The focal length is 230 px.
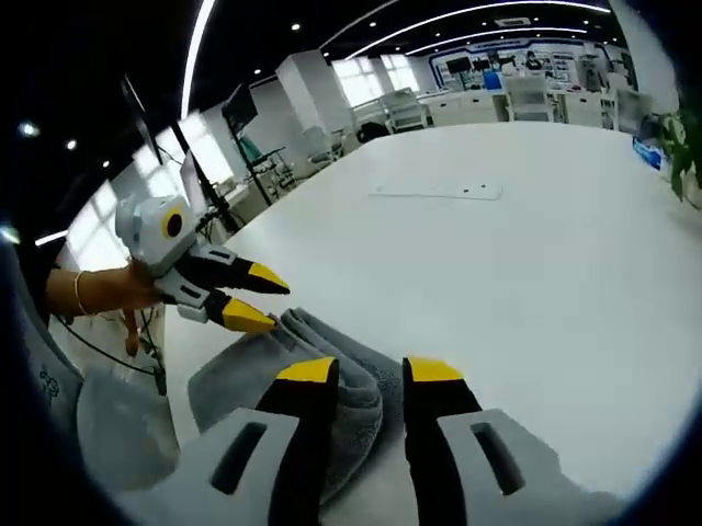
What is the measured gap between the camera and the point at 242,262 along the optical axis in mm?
234

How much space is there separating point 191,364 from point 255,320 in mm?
249

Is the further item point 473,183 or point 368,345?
point 473,183

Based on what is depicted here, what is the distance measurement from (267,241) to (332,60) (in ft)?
19.972

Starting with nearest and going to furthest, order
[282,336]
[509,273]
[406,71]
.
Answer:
[509,273] → [282,336] → [406,71]

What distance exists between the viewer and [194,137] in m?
3.311

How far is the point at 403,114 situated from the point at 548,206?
9.057ft

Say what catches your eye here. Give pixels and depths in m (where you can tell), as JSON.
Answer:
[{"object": "towel", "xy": [236, 378]}, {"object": "flat white strip", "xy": [438, 190], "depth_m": 0.399}]

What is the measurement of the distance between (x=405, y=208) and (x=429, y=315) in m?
0.225

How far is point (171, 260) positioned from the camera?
0.178 m

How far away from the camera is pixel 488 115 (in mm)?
1830

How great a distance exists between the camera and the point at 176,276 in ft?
0.587

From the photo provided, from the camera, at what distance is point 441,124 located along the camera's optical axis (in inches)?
90.21

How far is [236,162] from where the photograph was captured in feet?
13.315

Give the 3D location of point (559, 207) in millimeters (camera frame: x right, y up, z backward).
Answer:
(279, 69, -235)

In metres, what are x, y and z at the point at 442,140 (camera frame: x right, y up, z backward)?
(0.258, 0.372, -0.654)

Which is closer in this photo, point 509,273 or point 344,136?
point 509,273

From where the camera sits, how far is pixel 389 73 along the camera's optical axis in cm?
517.5
